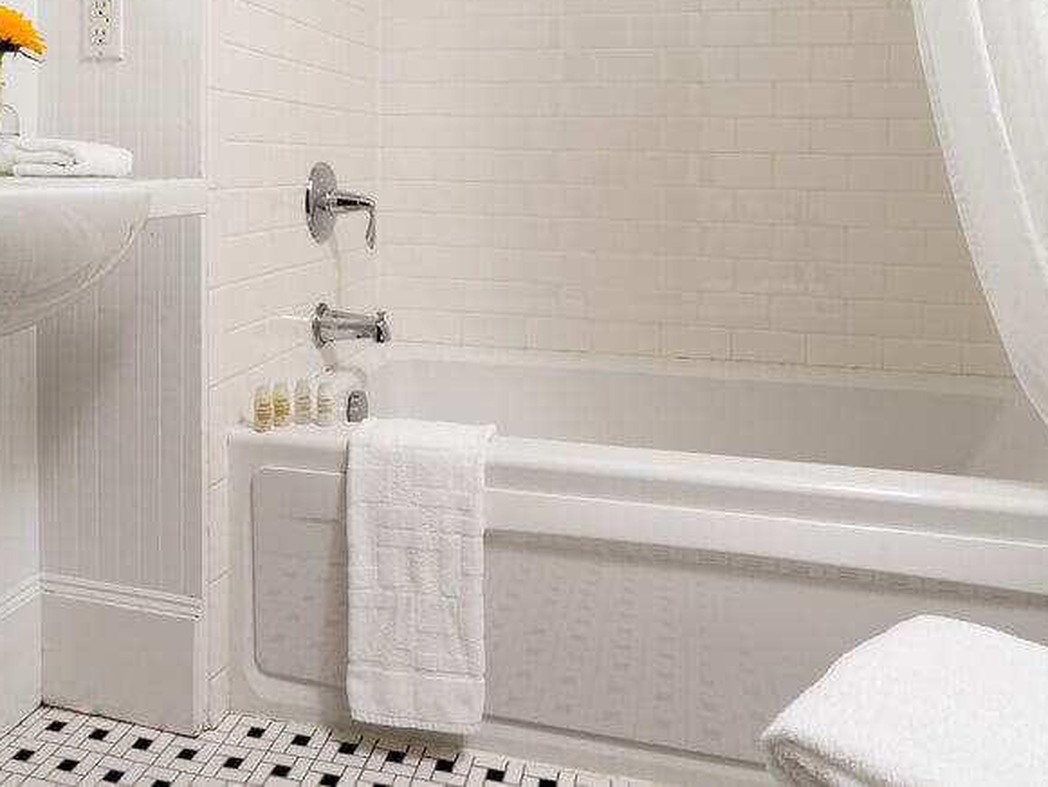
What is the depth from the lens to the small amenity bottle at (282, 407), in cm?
214.6
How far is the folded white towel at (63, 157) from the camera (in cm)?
169.9
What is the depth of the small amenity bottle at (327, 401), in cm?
216.0
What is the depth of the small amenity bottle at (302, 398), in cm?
218.6
